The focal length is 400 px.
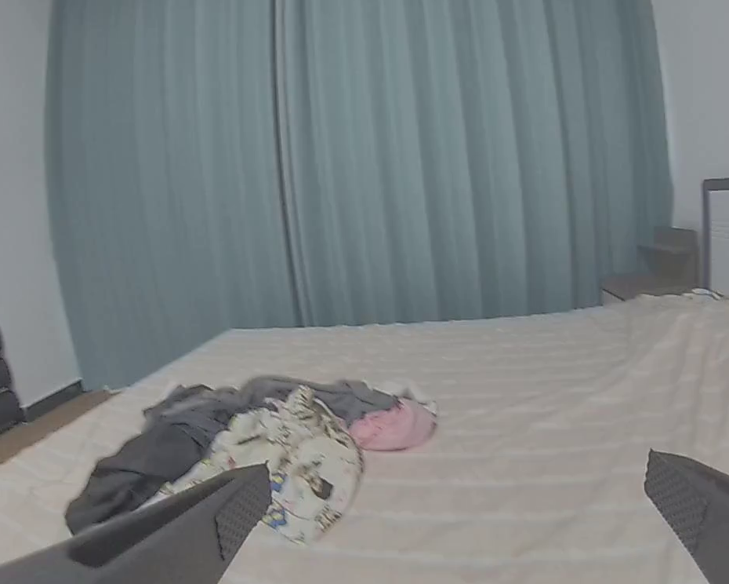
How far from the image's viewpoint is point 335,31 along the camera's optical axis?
1610mm

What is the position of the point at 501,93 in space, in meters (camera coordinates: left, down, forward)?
(-0.550, -0.829, 1.508)

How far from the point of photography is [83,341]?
229.0 centimetres

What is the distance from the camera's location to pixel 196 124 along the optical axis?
6.024 feet

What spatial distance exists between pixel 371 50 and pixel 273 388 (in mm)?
1451

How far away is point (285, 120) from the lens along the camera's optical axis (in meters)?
1.723

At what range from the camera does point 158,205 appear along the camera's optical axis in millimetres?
1976

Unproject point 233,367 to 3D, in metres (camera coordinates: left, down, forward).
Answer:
(0.418, 0.240, 1.290)

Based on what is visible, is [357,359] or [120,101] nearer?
[357,359]

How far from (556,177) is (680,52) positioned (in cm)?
75.9

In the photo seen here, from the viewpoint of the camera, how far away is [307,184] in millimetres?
1773

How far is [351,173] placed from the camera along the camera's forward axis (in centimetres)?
171.6

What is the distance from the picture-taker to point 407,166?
165.6 cm

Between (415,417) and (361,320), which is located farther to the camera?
(361,320)

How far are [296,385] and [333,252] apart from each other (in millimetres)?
1015

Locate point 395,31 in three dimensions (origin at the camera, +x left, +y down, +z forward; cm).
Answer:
(-9.7, -111.7, 155.5)

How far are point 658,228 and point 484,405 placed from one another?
1.353 m

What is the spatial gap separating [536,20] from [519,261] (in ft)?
3.500

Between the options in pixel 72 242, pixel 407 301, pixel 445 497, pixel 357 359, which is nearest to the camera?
pixel 445 497

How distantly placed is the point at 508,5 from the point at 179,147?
166.5cm

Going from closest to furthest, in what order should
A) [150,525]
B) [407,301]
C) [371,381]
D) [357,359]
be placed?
[150,525] → [371,381] → [357,359] → [407,301]

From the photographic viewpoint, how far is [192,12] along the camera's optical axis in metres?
1.731

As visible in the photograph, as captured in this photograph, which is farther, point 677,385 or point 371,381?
point 371,381
